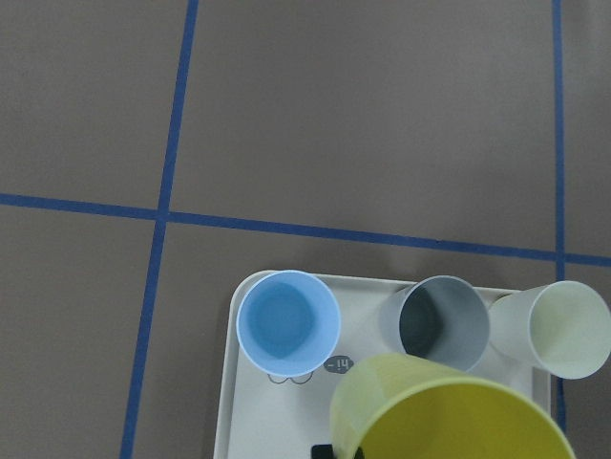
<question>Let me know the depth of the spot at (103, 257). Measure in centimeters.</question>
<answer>40 centimeters</answer>
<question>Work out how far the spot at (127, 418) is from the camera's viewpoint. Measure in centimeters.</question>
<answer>38 centimeters</answer>
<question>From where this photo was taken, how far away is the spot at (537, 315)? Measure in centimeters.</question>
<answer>43 centimeters</answer>
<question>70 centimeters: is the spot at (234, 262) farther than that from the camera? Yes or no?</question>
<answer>no</answer>
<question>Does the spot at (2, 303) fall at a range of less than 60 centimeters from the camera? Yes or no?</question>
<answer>yes</answer>
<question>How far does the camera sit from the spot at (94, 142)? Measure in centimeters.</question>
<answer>41 centimeters</answer>
